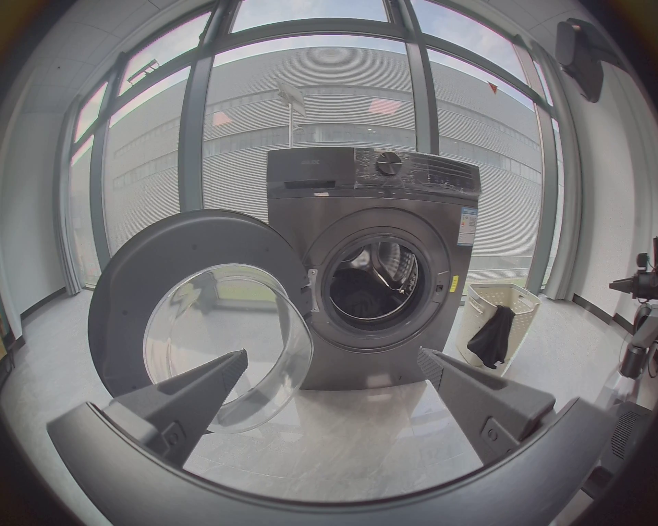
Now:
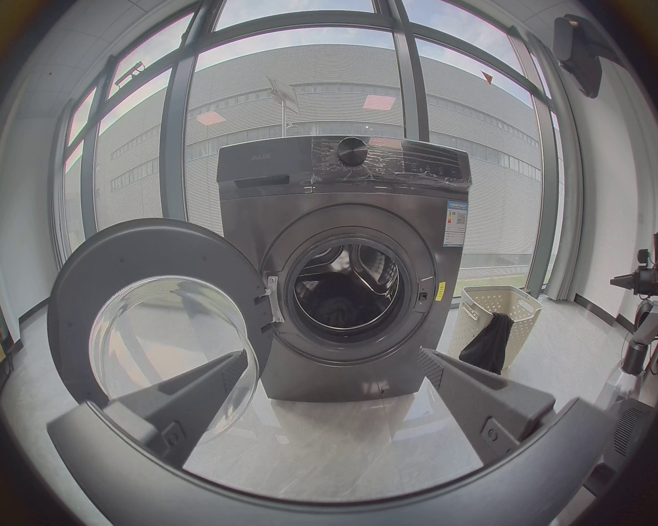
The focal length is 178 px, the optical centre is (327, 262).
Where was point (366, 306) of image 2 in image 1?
[384, 299]
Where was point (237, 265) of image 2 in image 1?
[290, 257]
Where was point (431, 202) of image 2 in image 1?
[449, 208]
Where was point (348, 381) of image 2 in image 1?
[370, 368]
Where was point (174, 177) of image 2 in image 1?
[192, 175]
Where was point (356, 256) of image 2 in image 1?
[375, 255]
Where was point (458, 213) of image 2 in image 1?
[470, 217]
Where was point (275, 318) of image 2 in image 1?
[313, 308]
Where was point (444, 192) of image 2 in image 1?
[459, 199]
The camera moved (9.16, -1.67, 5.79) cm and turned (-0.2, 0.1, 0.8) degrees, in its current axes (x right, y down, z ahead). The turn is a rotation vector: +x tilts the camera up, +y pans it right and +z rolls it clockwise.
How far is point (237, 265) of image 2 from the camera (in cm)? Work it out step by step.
Same point in image 1: (290, 257)
Lens distortion: too large to triangulate
Depth ≈ 31.7 cm
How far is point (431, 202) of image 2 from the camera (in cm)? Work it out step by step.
Same point in image 1: (449, 208)
Lens distortion: too large to triangulate
Depth ≈ 35.5 cm
